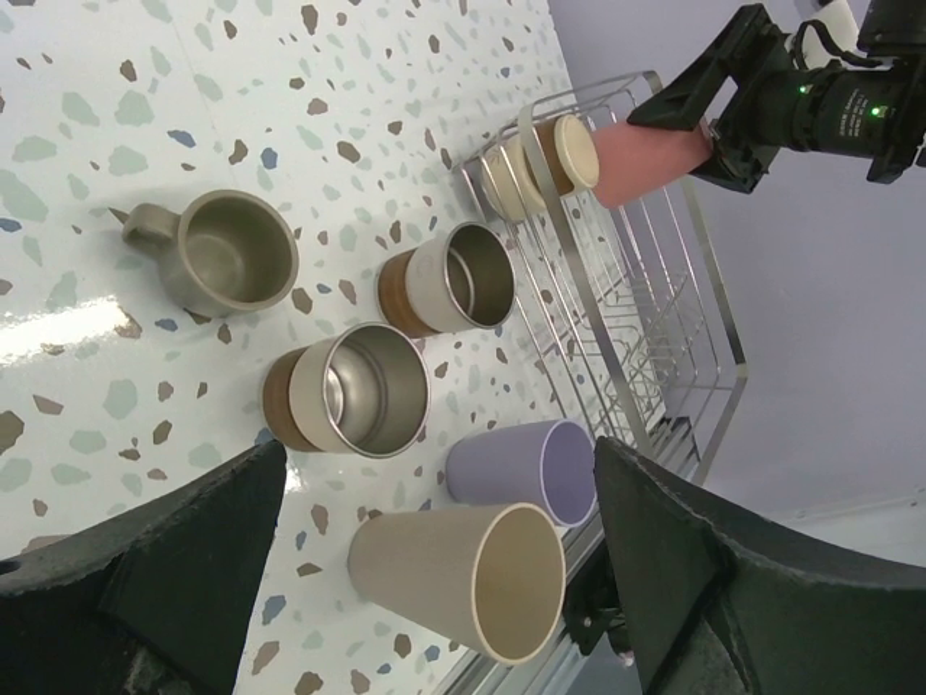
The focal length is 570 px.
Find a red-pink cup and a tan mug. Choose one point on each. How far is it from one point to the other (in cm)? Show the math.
Red-pink cup: pixel (641, 159), depth ≈ 49.3 cm
Tan mug: pixel (468, 264), depth ≈ 45.0 cm
Offset in the image plane ≈ 18.1 cm
Depth offset = 49.3 - 45.0 = 4.3 cm
Straight-line distance = sqrt(offset in the image plane^2 + depth offset^2) = sqrt(18.1^2 + 4.3^2) = 18.6 cm
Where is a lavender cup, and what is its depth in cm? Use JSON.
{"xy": [538, 464], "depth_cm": 38.8}
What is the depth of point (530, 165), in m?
0.440
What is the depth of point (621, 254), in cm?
75.8
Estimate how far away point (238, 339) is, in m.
0.350
